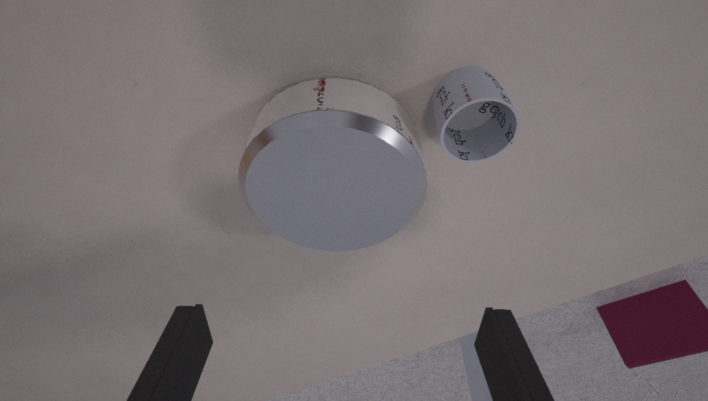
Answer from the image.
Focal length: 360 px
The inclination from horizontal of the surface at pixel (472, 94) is 90°.
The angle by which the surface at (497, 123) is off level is 88°.
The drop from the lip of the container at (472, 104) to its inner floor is 0.02m.
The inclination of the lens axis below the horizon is 45°.
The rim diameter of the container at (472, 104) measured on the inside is 0.03m.
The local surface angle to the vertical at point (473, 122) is 89°.
